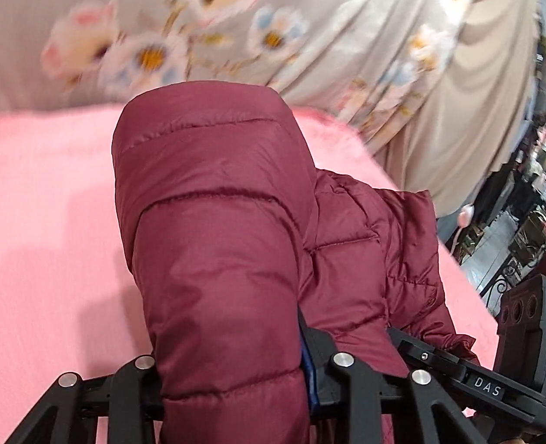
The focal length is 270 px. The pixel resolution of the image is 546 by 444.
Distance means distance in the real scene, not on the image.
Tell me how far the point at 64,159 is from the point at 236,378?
1.732 feet

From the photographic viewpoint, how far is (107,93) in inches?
19.37

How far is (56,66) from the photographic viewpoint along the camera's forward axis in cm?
35.5

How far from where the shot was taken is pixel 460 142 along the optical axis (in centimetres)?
75.7

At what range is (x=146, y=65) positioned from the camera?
48.3 centimetres

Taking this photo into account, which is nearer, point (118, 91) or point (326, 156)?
point (118, 91)

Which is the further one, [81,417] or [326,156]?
[326,156]

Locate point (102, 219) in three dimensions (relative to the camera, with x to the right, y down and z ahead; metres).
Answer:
(-0.234, -0.007, 0.317)

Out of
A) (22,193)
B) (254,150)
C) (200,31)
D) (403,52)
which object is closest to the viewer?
(254,150)

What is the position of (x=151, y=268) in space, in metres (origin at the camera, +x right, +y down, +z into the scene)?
(-0.037, 0.014, 0.075)

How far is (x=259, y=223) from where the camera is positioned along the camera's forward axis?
89 millimetres

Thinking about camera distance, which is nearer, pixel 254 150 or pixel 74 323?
pixel 254 150

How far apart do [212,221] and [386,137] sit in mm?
888

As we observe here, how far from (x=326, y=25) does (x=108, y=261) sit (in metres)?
0.72

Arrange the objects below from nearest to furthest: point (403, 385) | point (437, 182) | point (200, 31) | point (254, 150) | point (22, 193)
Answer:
point (403, 385), point (254, 150), point (22, 193), point (200, 31), point (437, 182)

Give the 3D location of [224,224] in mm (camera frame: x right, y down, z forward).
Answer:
(-15, 1, 82)

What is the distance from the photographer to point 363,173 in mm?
688

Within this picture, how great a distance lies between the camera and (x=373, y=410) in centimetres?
5.2

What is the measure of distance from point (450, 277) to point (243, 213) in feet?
1.87

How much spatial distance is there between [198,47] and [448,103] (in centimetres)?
75.7

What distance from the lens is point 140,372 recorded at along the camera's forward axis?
0.211 feet

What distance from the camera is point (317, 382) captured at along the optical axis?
0.07 meters

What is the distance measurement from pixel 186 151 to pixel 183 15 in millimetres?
557
